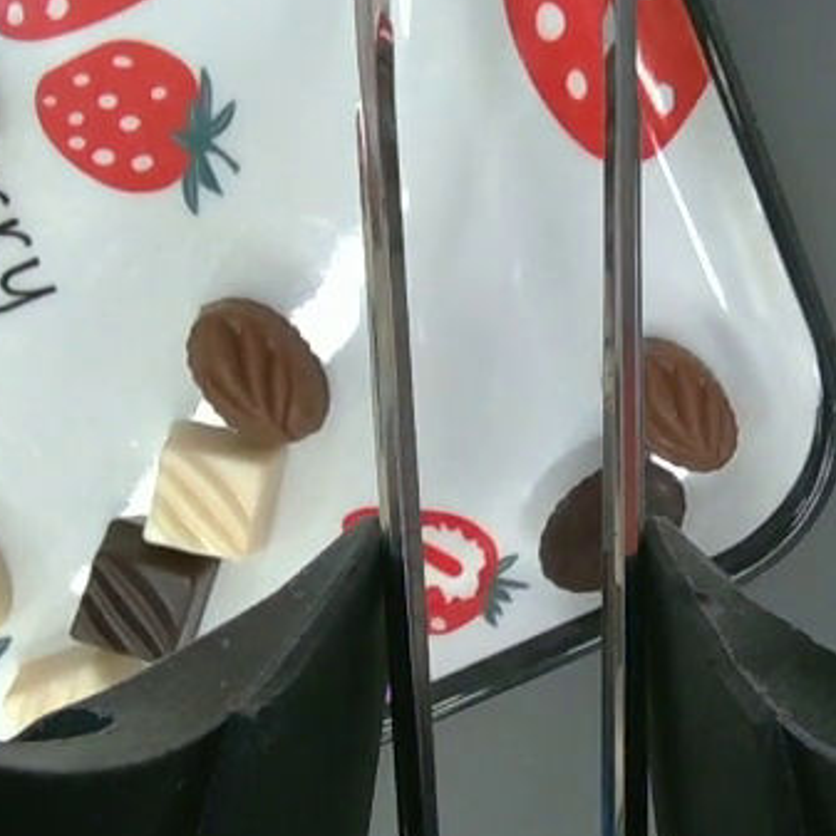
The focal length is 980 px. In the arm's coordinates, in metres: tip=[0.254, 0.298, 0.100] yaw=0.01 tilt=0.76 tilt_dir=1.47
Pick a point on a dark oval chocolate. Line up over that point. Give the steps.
Dark oval chocolate: at (690, 432)
Going straight down, the gripper lands at: (483, 449)
Error right in the image ≈ 0.047 m
Error up in the image ≈ 0.005 m
Image right, in the arm's axes = (cos(yaw), sin(yaw)) = (cos(0.01), sin(0.01)) = (1.000, 0.010)
Image up, in the arm's axes = (-sin(yaw), cos(yaw)) = (-0.010, 1.000)
Move = error right × image right + error up × image up = 0.047 × (1.000, 0.010) + 0.005 × (-0.010, 1.000) = (0.047, 0.005) m
Target = tip + move = (0.254, 0.298) + (0.047, 0.005) = (0.301, 0.303) m
Length of the move = √(0.047² + 0.005²) = 0.047 m
Lined up to begin with (within 0.02 m)? 0.047 ≥ 0.02, so no
